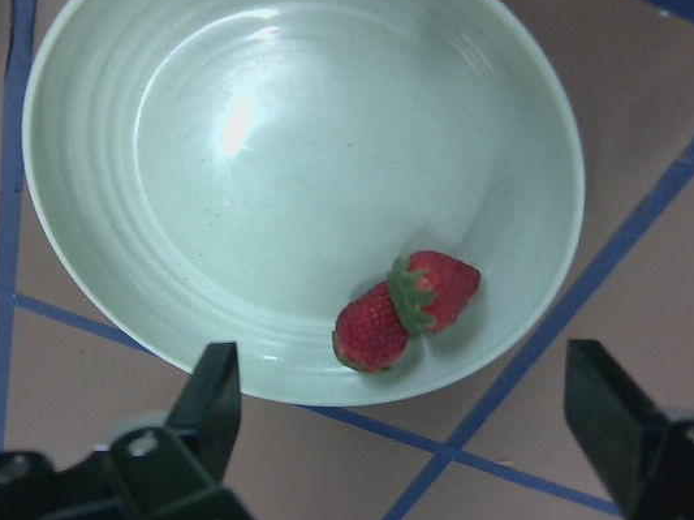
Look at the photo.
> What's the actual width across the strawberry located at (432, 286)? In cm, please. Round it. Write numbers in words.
Three centimetres.
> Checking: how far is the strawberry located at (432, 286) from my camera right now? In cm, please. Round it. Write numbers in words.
Twenty-two centimetres.
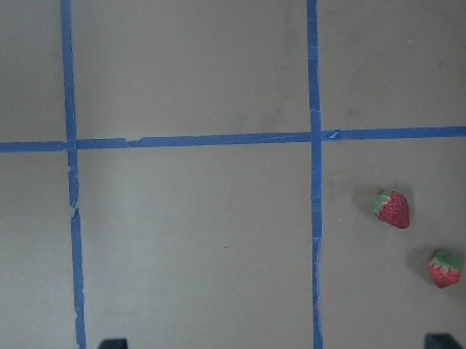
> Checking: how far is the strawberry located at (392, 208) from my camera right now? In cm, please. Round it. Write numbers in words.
Forty-six centimetres.
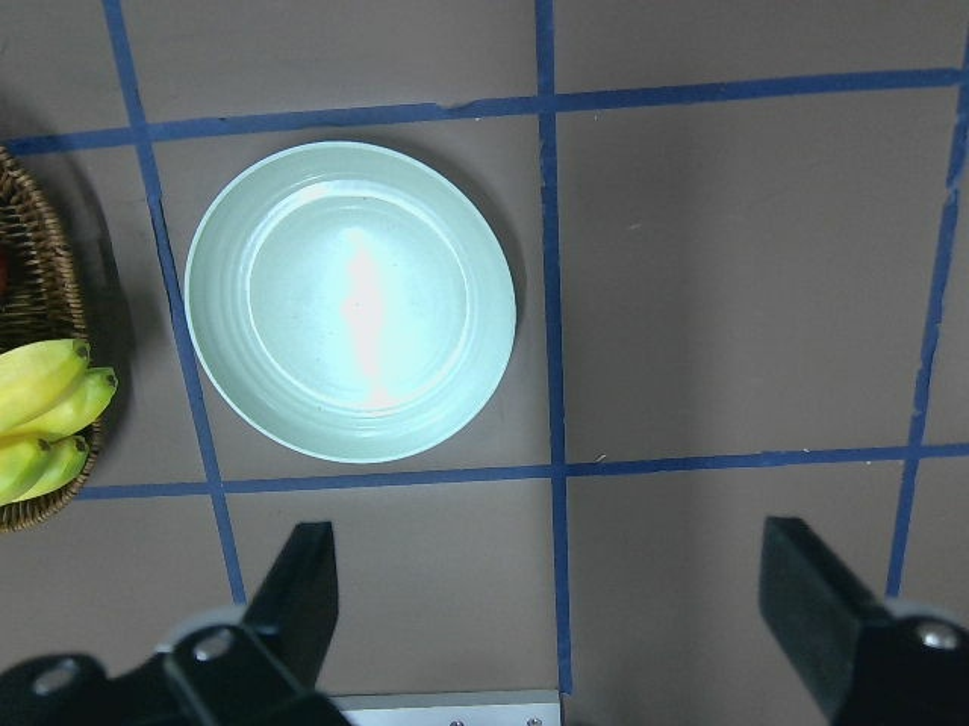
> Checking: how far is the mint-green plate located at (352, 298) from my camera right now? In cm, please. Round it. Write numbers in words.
Forty-four centimetres.
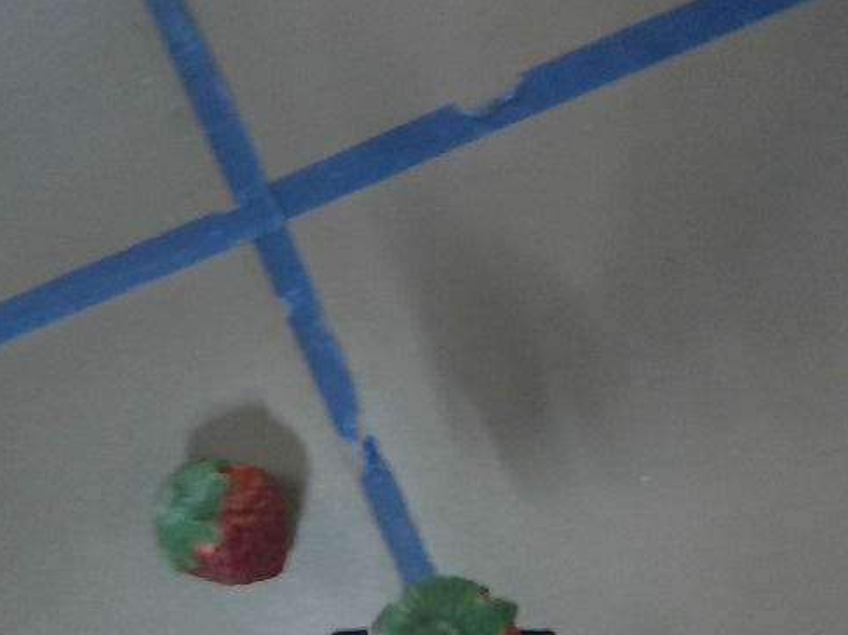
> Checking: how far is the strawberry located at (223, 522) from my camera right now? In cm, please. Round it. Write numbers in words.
Nineteen centimetres.
